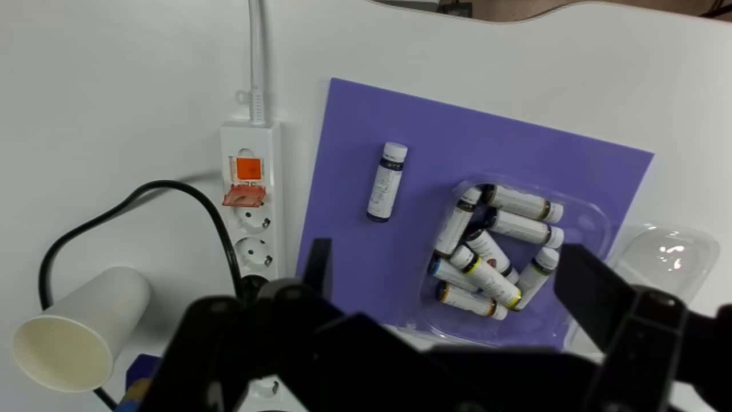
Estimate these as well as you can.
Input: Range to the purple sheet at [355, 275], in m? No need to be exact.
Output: ~0.47 metres
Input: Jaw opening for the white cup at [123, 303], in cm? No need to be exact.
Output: ~8 centimetres
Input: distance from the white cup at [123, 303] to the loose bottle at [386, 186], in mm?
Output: ~293 millimetres
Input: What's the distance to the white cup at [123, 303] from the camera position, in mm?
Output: ~428 millimetres
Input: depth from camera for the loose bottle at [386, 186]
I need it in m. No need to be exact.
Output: ~0.41 metres
